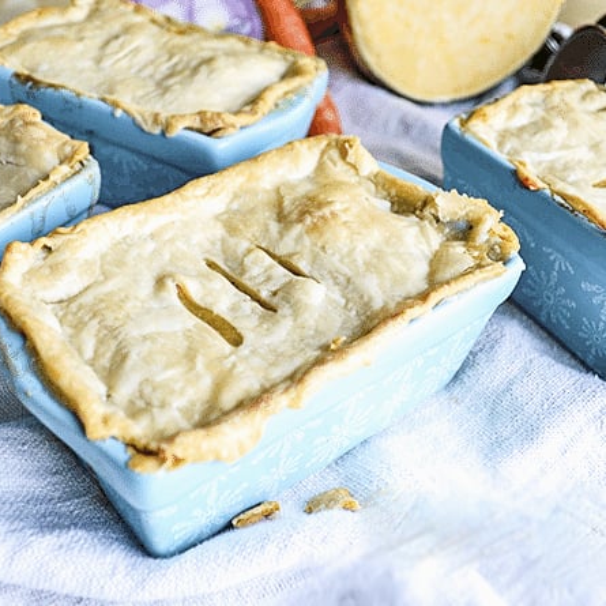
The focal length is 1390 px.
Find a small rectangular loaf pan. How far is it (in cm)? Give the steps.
Location: (252, 301)
Opposite edges: (23, 403), (514, 240)
Size in the image = √((514 - 23)² + (403 - 240)²) = 517 px
Physical size ≈ 15.0 cm
Depth = focal length × physical size / size in the image = 1390 × 15.0 / 517 = 40.3 cm
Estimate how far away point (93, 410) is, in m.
0.371
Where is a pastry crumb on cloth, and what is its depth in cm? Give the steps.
Location: (332, 501)
Opposite edges: (305, 504), (358, 501)
Size in the image = √((358 - 305)² + (504 - 501)²) = 53 px
Physical size ≈ 1.6 cm
Depth = focal length × physical size / size in the image = 1390 × 1.6 / 53 = 42.0 cm
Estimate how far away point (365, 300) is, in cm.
41.5
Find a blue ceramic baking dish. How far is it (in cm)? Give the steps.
Location: (285, 433)
Opposite edges: (93, 470), (514, 286)
Size in the image = √((514 - 93)² + (470 - 286)²) = 459 px
Physical size ≈ 13.1 cm
Depth = focal length × physical size / size in the image = 1390 × 13.1 / 459 = 39.7 cm
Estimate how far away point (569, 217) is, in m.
0.456
